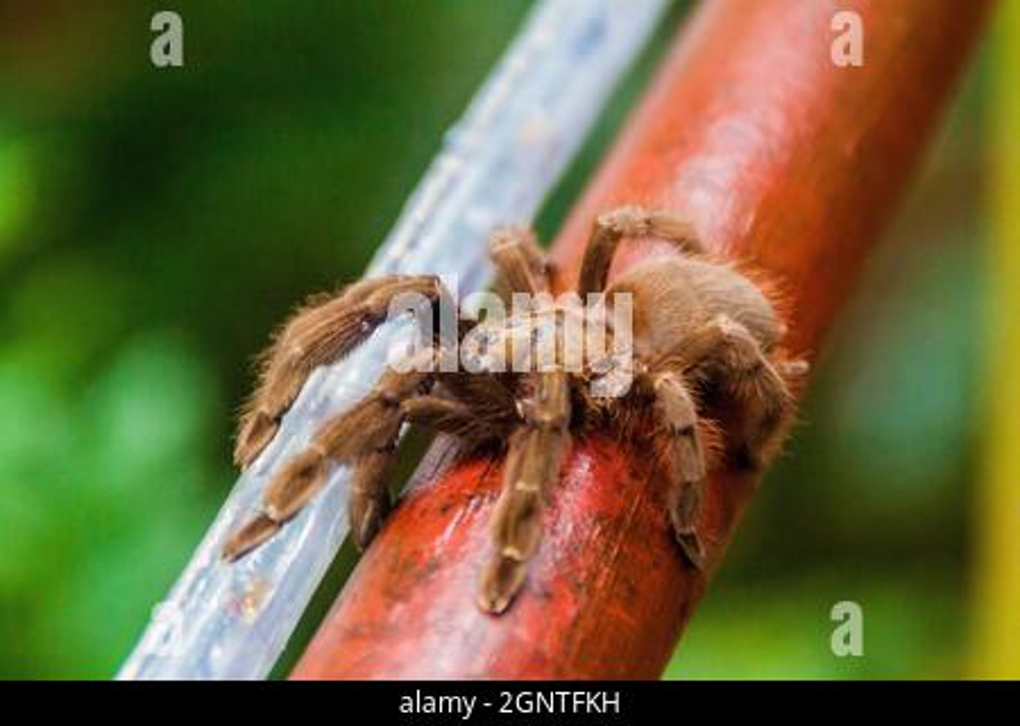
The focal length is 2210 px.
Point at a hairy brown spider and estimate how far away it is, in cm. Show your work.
Location: (547, 398)
Opposite edges: (234, 452), (778, 343)
Span in pixels = √((778 - 234)² + (452 - 343)²) = 555 px
Physical span ≈ 10.5 cm
Depth = focal length × physical span / span in pixels = 2210 × 10.5 / 555 = 41.8 cm
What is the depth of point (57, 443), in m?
0.536
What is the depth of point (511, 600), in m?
0.322
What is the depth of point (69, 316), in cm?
56.3
